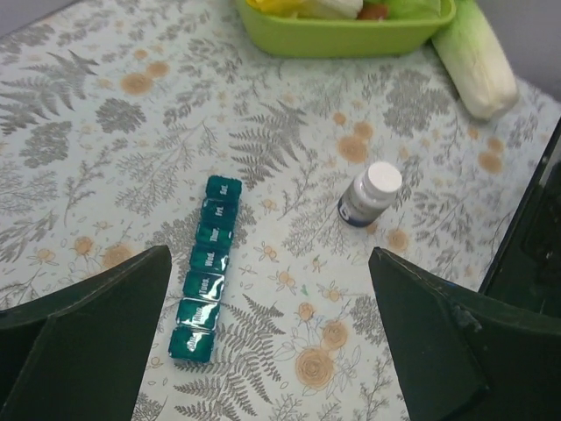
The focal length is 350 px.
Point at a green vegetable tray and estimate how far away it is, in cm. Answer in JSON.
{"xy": [302, 39], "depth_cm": 49.3}
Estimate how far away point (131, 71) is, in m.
0.479
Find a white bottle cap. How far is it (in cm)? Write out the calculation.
Position in the image: (382, 177)
Endpoints: (366, 171), (398, 190)
Span in pixels = sqrt((398 - 366)^2 + (190 - 171)^2) = 37 px
Real span ≈ 3.8 cm
Distance = focal length * real span / span in pixels = 350 * 3.8 / 37 = 35.9 cm
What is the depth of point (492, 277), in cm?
43.2
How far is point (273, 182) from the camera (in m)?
0.439
